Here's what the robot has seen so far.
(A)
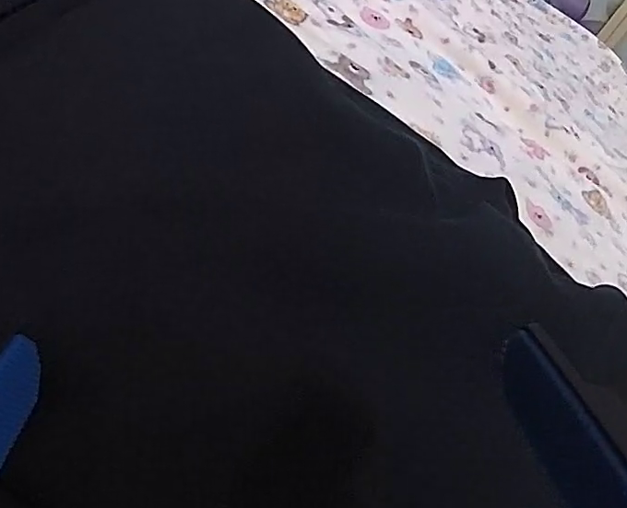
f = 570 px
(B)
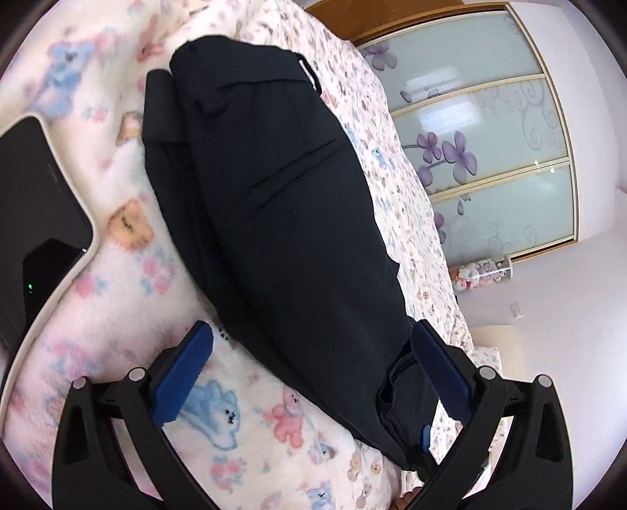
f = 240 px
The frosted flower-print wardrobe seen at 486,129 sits 1471 mm from the camera.
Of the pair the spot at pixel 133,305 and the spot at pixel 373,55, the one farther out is the spot at pixel 373,55.
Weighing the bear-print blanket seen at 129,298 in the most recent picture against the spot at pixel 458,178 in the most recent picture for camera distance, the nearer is the bear-print blanket seen at 129,298 in the most recent picture.
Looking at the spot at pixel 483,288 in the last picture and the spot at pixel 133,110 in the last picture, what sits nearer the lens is the spot at pixel 133,110 in the last picture.
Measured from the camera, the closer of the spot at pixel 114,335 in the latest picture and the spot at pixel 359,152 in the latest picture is the spot at pixel 114,335 in the latest picture.
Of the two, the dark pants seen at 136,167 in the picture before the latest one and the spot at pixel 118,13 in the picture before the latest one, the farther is the spot at pixel 118,13 in the picture before the latest one.
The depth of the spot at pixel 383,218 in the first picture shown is 194 mm.
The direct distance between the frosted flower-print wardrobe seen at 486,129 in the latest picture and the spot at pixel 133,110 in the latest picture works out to 2363 mm.
